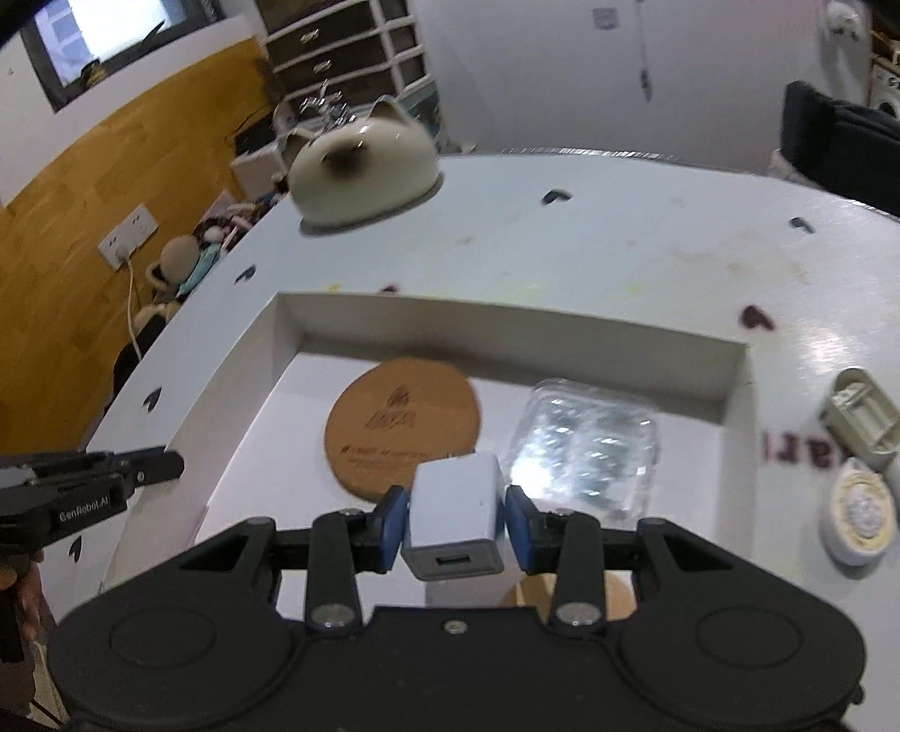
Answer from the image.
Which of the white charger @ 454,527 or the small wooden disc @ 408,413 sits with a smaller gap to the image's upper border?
the small wooden disc
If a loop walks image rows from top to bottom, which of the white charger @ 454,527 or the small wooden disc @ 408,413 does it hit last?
the white charger
